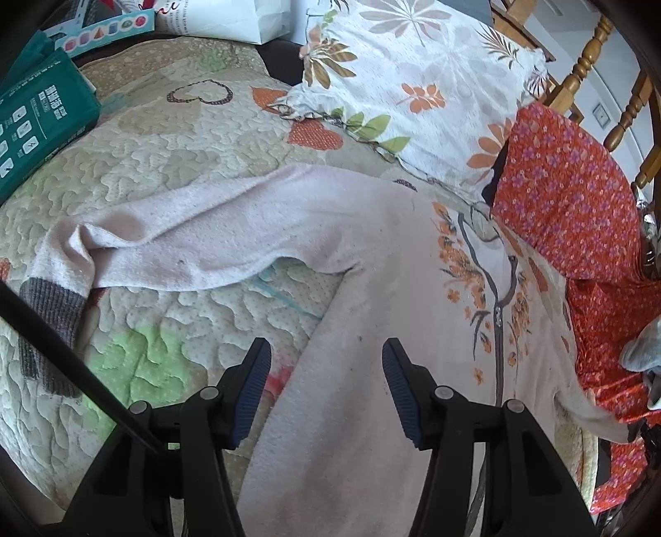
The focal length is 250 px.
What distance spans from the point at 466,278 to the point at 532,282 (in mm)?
257

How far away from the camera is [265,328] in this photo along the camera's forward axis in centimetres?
16.7

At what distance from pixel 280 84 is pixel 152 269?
18.22 inches

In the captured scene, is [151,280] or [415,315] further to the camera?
[415,315]

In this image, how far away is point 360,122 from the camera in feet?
1.14

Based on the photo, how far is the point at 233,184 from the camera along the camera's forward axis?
7.56 inches

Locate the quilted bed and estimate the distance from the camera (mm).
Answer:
(165, 165), 197 mm

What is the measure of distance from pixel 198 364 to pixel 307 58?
0.50m

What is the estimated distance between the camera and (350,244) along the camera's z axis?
0.809ft

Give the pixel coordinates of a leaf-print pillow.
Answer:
[413,83]

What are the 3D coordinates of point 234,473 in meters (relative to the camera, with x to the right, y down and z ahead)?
(-0.053, 0.112, 0.106)

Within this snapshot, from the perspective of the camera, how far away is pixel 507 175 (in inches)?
17.09

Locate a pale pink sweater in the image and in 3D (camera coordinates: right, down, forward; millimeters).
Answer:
(372, 289), at (41, 12, 227)

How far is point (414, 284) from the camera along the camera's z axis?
252mm

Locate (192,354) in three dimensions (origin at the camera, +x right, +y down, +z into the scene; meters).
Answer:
(-0.082, 0.047, 0.134)

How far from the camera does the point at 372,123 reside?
0.35 meters

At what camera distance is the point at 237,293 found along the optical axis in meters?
0.17

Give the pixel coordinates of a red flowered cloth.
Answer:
[578,194]

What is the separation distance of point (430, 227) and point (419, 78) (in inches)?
10.19

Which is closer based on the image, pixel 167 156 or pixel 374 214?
pixel 167 156

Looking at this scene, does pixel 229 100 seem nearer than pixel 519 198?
Yes

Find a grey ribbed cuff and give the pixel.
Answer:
[50,314]

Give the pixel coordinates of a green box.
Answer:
[37, 120]
